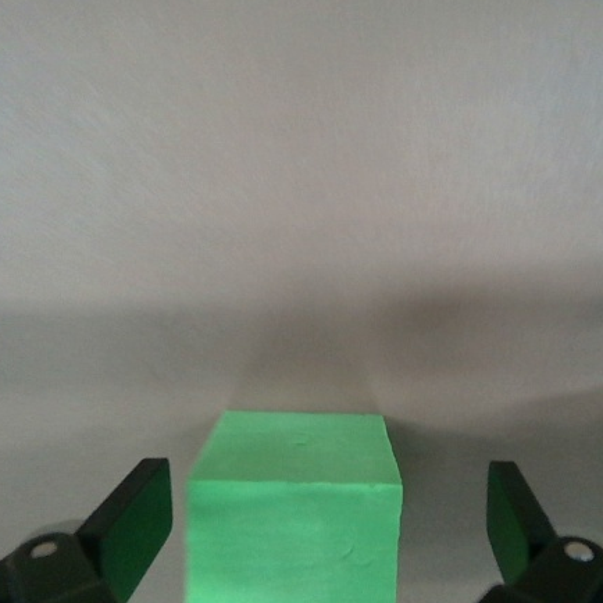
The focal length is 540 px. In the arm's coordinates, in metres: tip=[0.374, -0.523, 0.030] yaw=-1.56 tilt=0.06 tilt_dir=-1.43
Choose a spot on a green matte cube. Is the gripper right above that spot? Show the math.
Green matte cube: at (296, 518)
Going straight down, the gripper lands at: (329, 491)
Offset right in the picture ≈ -0.008 m
Offset up in the picture ≈ 0.003 m
Picture right, in the arm's axes = (cos(yaw), sin(yaw)) = (cos(-1.56), sin(-1.56)) = (0.011, -1.000)
Picture up, in the arm's axes = (-sin(yaw), cos(yaw)) = (1.000, 0.011)
Move = offset right * picture right + offset up * picture up = -0.008 * (0.011, -1.000) + 0.003 * (1.000, 0.011) = (0.003, 0.008) m
Target = tip + move = (0.374, -0.523) + (0.003, 0.008) = (0.377, -0.515) m
Length of the move = sqrt(0.003^2 + 0.008^2) = 0.009 m
Lined up (within 0.02 m)? 0.009 < 0.02, so yes
